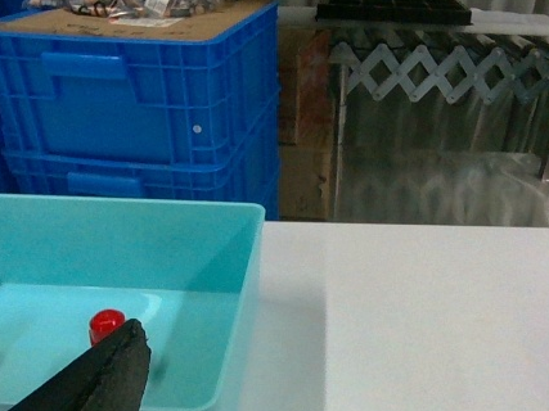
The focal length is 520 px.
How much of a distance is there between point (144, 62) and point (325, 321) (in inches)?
14.84

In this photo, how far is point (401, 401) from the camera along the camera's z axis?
40.7 centimetres

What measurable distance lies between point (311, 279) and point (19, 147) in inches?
17.94

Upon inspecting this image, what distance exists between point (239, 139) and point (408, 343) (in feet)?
1.33

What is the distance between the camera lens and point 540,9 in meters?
2.01

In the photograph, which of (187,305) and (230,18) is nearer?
(187,305)

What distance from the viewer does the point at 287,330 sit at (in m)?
0.48

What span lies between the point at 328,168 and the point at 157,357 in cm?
74.8

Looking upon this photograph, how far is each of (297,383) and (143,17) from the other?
63.0 cm

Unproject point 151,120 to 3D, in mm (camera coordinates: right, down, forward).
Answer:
(-156, -107, 672)

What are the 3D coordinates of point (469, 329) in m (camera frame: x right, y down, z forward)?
(0.188, 0.120, 0.482)

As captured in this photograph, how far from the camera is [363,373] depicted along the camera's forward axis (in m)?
0.43

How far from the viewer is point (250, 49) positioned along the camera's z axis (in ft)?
2.56

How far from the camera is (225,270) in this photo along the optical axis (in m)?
0.51

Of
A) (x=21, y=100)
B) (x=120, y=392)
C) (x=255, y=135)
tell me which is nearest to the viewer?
(x=120, y=392)

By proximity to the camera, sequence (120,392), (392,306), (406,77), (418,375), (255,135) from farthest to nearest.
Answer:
(406,77) → (255,135) → (392,306) → (418,375) → (120,392)

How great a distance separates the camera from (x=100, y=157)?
0.71 metres

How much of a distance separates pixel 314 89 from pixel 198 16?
39.2 centimetres

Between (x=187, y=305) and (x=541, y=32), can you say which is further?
(x=541, y=32)

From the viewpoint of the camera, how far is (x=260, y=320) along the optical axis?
0.49 metres

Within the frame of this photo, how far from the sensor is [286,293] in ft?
1.73

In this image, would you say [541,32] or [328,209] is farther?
[541,32]

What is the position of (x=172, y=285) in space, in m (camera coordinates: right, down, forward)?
(-0.102, 0.082, 0.524)
